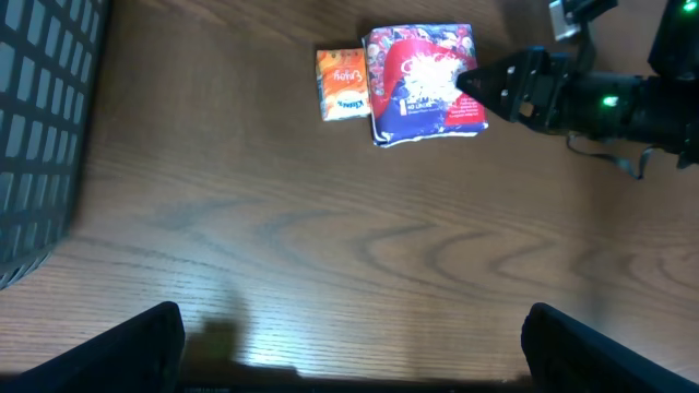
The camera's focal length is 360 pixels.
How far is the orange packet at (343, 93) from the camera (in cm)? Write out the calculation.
True size ≈ 7.4 cm
Edges: (339, 50), (346, 117)
Size in the image = sqrt((346 - 339)^2 + (117 - 50)^2) = 67 px
Depth = focal length * true size / size in the image = 360 * 7.4 / 67 = 39.8 cm
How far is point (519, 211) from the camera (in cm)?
48.9
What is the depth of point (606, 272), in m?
0.53
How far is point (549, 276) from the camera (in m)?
0.50
